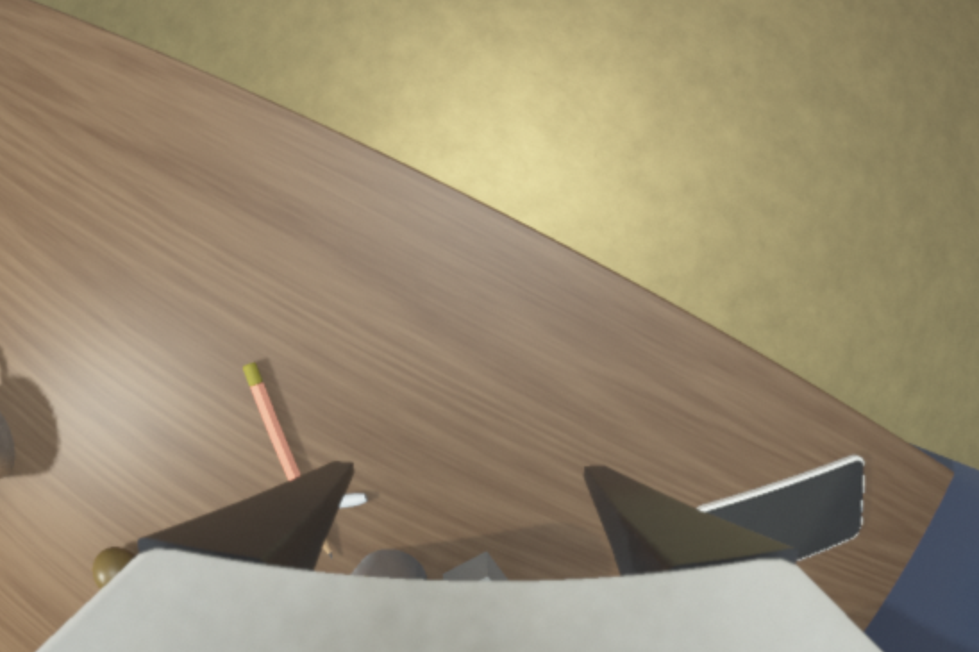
Left/right offset of the pencil with respect to the end effector? In cm, please. Digits only. Count right as positive.
-12.9

From the tips of the fingers, how far is it to the ball? In cm, please. Digits only.
34.6

Relative to the gripper, how far over to the left or right is the plug? In cm, please. Digits only. Positive means right.
-7.7

The phone is to the right of the end effector, true?
yes

What distance along the pointing axis separates the jaws from the phone? In cm, please. Digits only.
16.7

Q: Based on the wrist camera image, which vertical direction must the end effector shift to point directly at the phone?
down

up or down in the picture so the gripper points at the plug
down

Need to align with the spot at pixel [342, 138]: what's my horizontal and vertical correction? In cm, please. Digits only. Use signs: + is right and down.
-8.4, -14.2

